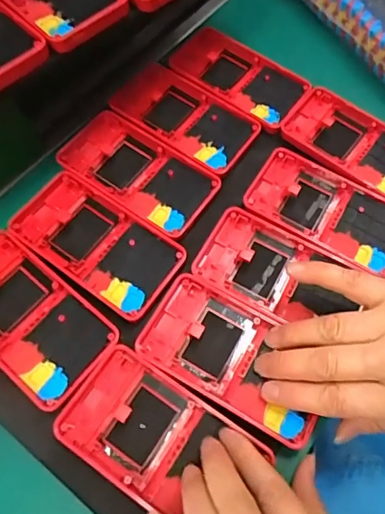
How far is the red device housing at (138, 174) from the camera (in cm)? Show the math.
Edges: (78, 132), (201, 211)
Actual size ≈ 11.5 cm
Size in pixels = √((201 - 78)² + (211 - 132)²) = 146 px
Focal length ≈ 470 px
Depth = focal length · actual size / size in pixels = 470 · 11.5 / 146 = 37.0 cm
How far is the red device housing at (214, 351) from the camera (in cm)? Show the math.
Edges: (150, 317), (315, 420)
Actual size ≈ 12.6 cm
Size in pixels = √((315 - 150)² + (420 - 317)²) = 195 px
Depth = focal length · actual size / size in pixels = 470 · 12.6 / 195 = 30.4 cm
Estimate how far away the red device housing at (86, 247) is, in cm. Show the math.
Edges: (35, 195), (162, 290)
Actual size ≈ 11.5 cm
Size in pixels = √((162 - 35)² + (290 - 195)²) = 159 px
Depth = focal length · actual size / size in pixels = 470 · 11.5 / 159 = 34.0 cm
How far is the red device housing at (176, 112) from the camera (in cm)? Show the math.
Edges: (129, 81), (243, 153)
Actual size ≈ 11.4 cm
Size in pixels = √((243 - 129)² + (153 - 81)²) = 135 px
Depth = focal length · actual size / size in pixels = 470 · 11.4 / 135 = 39.7 cm
